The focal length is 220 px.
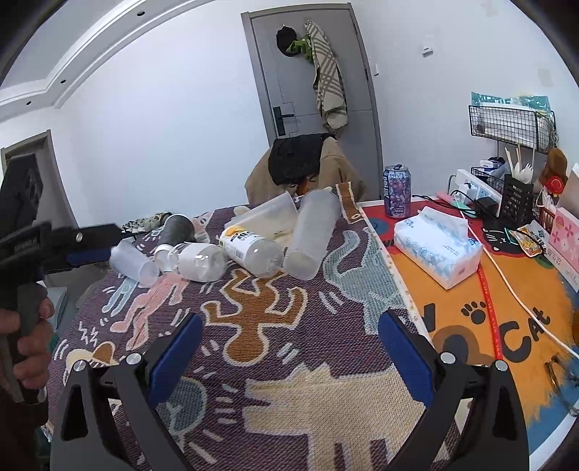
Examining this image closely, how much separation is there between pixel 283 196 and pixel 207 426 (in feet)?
1.387

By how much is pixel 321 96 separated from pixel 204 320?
1.615 meters

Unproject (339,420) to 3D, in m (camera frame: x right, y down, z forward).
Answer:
(0.046, 0.158, 0.157)

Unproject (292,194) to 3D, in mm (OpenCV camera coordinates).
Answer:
(17, -257, 1048)

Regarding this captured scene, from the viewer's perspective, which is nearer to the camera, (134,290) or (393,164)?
(134,290)

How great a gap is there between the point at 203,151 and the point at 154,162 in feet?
1.647

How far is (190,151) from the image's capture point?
63.70 inches

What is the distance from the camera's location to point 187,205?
6.101 ft

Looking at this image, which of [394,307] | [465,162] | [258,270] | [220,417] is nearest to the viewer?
[220,417]

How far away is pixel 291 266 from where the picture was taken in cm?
33.5

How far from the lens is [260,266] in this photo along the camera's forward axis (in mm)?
352

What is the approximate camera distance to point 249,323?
286 millimetres

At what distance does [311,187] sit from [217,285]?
0.731 m

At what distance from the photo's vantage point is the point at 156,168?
1.660 metres

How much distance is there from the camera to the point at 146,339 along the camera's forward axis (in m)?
0.279

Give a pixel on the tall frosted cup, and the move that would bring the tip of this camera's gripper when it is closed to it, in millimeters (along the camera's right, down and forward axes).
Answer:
(313, 236), offset (37, -56, 222)

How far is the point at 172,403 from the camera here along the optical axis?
0.187 m

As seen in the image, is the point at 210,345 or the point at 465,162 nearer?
the point at 210,345
